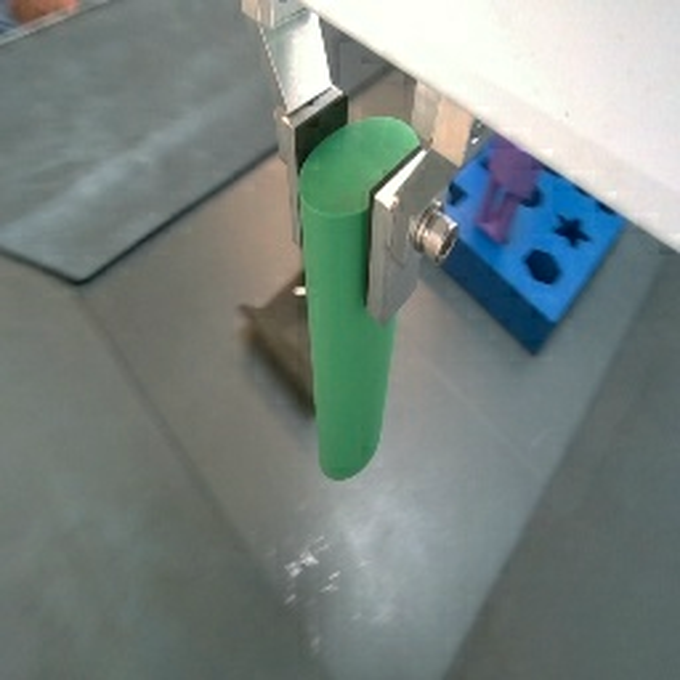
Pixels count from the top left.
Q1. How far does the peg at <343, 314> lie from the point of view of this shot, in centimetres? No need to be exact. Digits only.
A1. 14

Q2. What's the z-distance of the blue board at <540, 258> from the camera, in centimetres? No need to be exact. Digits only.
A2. 50

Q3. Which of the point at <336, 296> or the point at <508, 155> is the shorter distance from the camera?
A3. point at <336, 296>

